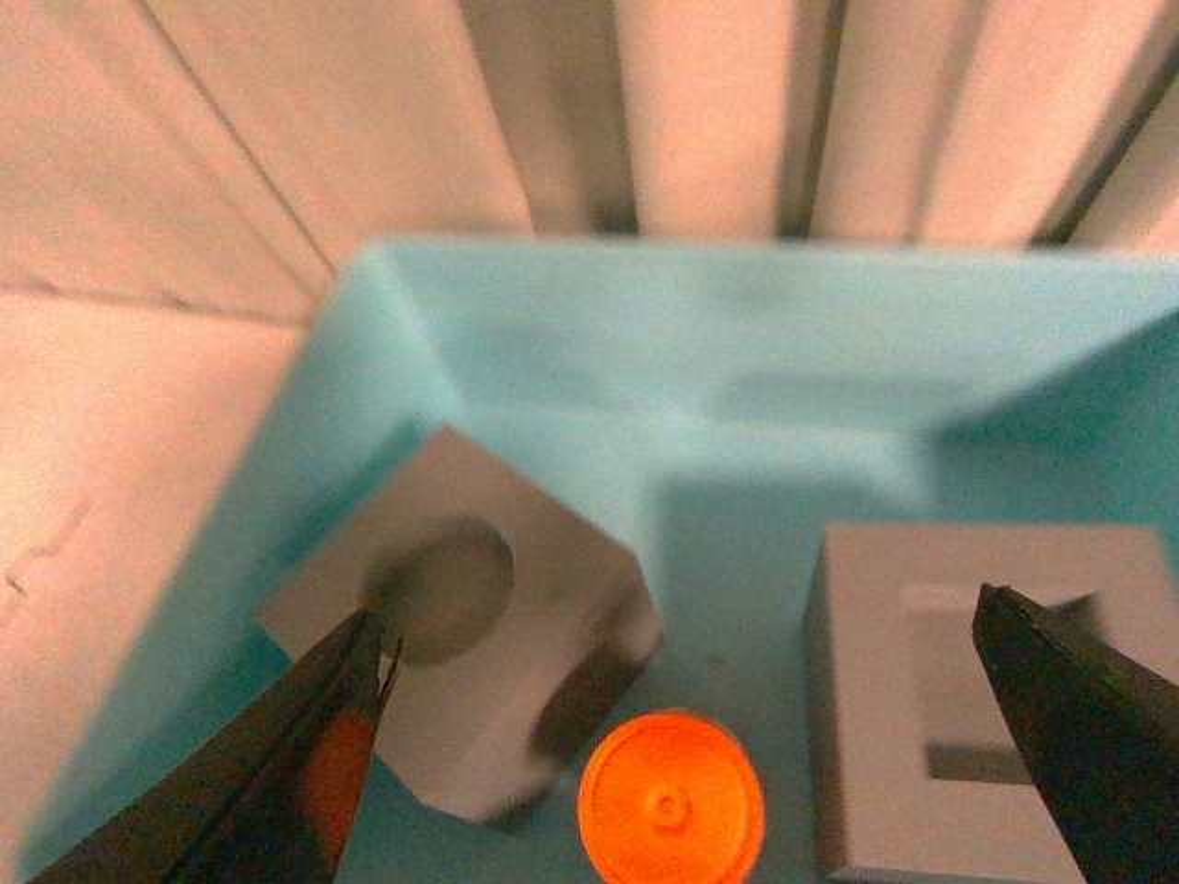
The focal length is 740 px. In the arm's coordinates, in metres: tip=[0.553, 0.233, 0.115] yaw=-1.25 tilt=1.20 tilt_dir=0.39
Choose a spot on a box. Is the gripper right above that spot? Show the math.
Box: pixel (927, 792)
Spot straight below the gripper: (688, 791)
Gap right in the picture ≈ 0.057 m
Gap up in the picture ≈ 0.000 m
Picture right, in the arm's axes = (cos(yaw), sin(yaw)) = (cos(-1.25), sin(-1.25)) = (0.315, -0.949)
Picture up, in the arm's axes = (-sin(yaw), cos(yaw)) = (0.949, 0.315)
Move = gap right * picture right + gap up * picture up = 0.057 * (0.315, -0.949) + 0.000 * (0.949, 0.315) = (0.018, -0.054) m
New position = tip + move = (0.553, 0.233) + (0.018, -0.054) = (0.571, 0.179) m
Distance to move = sqrt(0.018^2 + (-0.054)^2) = 0.057 m
Lined up (within 0.02 m)? 0.057 >= 0.02, so no
